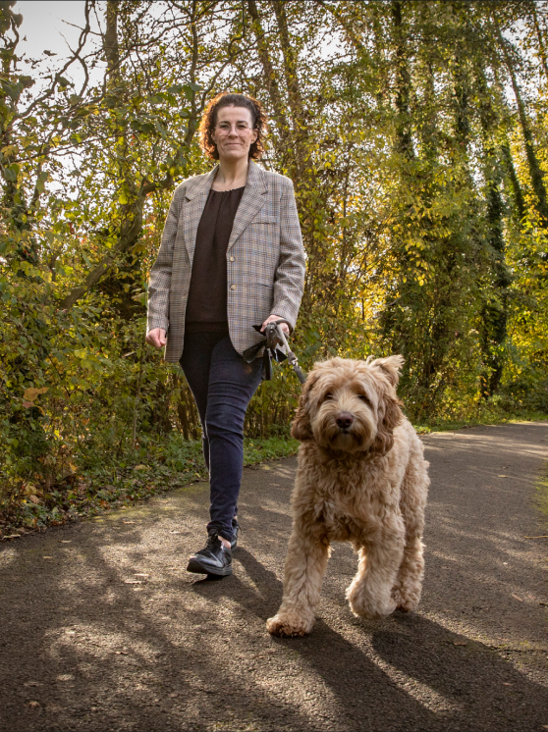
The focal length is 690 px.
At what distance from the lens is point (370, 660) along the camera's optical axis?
272 cm

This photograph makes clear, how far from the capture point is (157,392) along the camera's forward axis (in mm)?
8461

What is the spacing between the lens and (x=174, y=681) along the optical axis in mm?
2484

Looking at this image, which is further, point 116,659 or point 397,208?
point 397,208

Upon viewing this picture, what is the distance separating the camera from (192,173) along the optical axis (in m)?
7.74

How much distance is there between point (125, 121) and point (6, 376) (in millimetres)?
1992

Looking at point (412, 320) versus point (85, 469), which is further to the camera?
point (412, 320)

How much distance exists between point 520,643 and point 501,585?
0.89m

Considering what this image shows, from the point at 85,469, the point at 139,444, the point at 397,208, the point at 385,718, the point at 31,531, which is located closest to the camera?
the point at 385,718

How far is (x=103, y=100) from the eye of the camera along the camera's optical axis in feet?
15.6

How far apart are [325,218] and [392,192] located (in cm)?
292

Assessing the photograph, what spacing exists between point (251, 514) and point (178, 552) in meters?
1.21

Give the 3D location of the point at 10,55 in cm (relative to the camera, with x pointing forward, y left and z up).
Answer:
(383, 146, 172)

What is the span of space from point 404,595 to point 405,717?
3.72ft

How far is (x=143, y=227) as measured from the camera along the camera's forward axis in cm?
789

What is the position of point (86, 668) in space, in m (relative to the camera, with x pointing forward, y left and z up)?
(2.57, 0.69, -1.13)

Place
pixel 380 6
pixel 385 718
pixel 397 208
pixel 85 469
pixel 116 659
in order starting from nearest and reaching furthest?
pixel 380 6 < pixel 385 718 < pixel 116 659 < pixel 85 469 < pixel 397 208

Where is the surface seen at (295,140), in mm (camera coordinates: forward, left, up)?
(9164, -280, 2986)

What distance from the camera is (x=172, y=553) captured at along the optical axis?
4285mm

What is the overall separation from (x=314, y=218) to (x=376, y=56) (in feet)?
9.92

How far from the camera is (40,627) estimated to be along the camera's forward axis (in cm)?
300

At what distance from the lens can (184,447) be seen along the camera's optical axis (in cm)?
814

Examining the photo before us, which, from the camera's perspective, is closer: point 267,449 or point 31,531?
point 31,531
